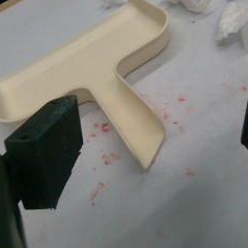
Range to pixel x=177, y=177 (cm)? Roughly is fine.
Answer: About 13 cm from the camera.
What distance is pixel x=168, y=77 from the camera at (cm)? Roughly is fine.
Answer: Pixel x=168, y=77 sits about 18 cm away.
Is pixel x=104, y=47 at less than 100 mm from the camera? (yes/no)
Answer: no
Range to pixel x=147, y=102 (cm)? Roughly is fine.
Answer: Close to 17 cm.
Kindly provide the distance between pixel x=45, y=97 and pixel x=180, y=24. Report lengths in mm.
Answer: Straight line: 144 mm.
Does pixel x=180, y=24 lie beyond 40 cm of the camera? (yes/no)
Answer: no
